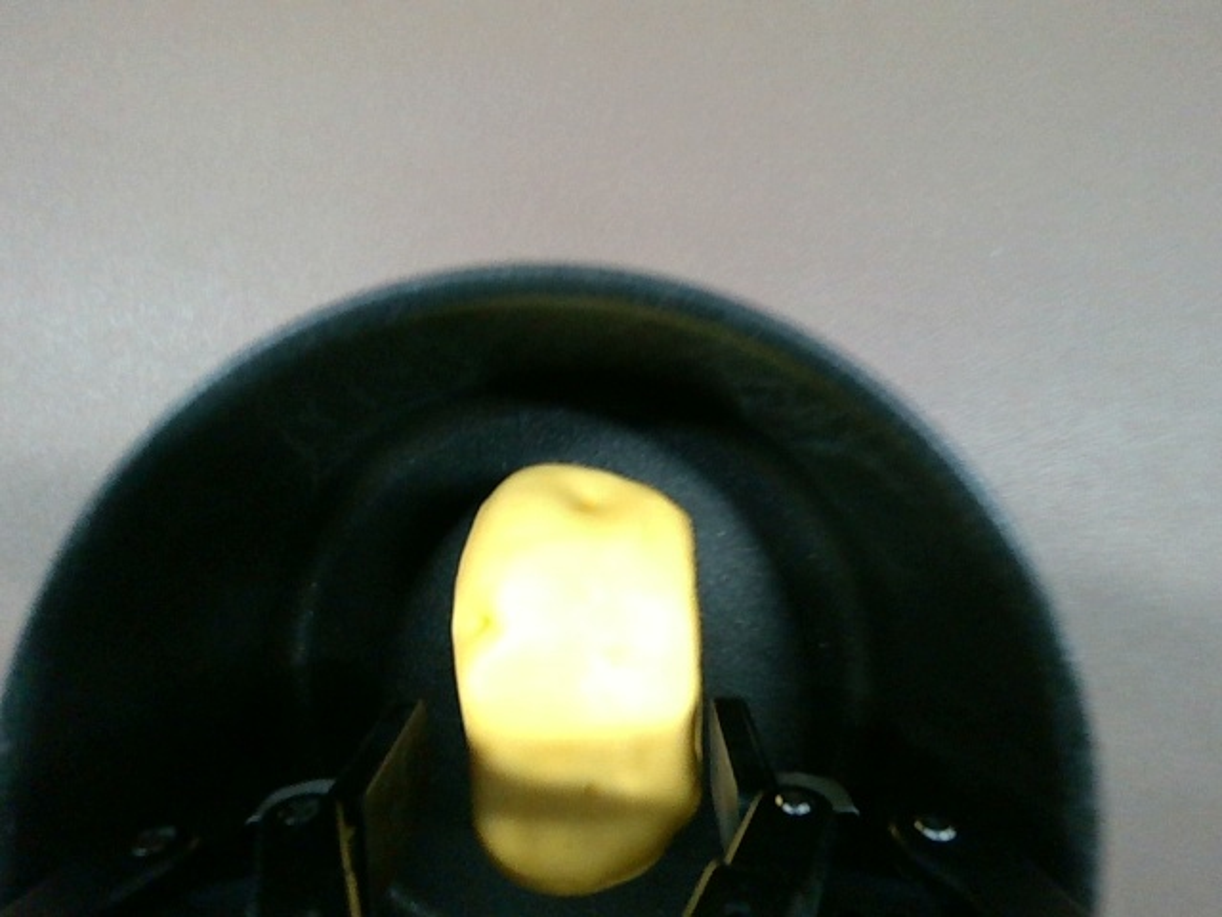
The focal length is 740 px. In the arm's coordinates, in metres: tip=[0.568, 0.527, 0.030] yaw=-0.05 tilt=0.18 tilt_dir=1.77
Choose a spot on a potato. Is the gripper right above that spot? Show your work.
Potato: at (573, 669)
Spot straight below the gripper: (566, 730)
Error right in the picture ≈ 0.003 m
Error up in the picture ≈ 0.018 m
Picture right, in the arm's axes = (cos(yaw), sin(yaw)) = (cos(-0.05), sin(-0.05)) = (0.999, -0.050)
Picture up, in the arm's axes = (-sin(yaw), cos(yaw)) = (0.050, 0.999)
Move = error right * picture right + error up * picture up = 0.003 * (0.999, -0.050) + 0.018 * (0.050, 0.999) = (0.004, 0.018) m
New position = tip + move = (0.568, 0.527) + (0.004, 0.018) = (0.572, 0.545) m
Distance to move = sqrt(0.004^2 + 0.018^2) = 0.018 m
Lined up (within 0.02 m)? 0.018 < 0.02, so yes
